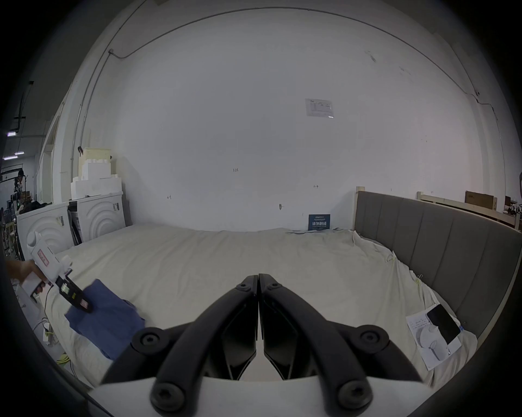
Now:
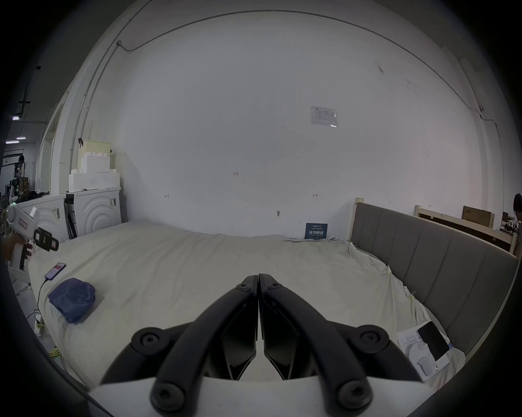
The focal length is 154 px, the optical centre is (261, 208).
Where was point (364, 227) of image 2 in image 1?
[366, 214]
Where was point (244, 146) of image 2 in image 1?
[242, 142]
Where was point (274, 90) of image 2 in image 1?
[268, 85]
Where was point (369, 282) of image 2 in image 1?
[374, 268]
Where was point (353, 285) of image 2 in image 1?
[358, 272]
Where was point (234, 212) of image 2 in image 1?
[237, 208]
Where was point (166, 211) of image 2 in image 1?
[169, 211]
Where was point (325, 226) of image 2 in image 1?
[328, 216]
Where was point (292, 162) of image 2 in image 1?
[291, 155]
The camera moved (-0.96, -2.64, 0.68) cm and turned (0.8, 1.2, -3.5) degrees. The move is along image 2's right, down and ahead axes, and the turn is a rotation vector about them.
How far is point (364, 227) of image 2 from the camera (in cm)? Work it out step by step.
In image 1: (366, 214)
Lens distortion: too large to triangulate
Estimated depth: about 85.7 cm
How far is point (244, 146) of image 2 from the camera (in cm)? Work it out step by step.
In image 1: (242, 142)
Lens distortion: small
With the camera's turn undone = (242, 142) rotated by (-0.8, -1.2, 3.5) degrees = (243, 143)
Parallax in y = 143 - 146 = -3 px, too small to triangulate
Estimated depth: about 111.0 cm
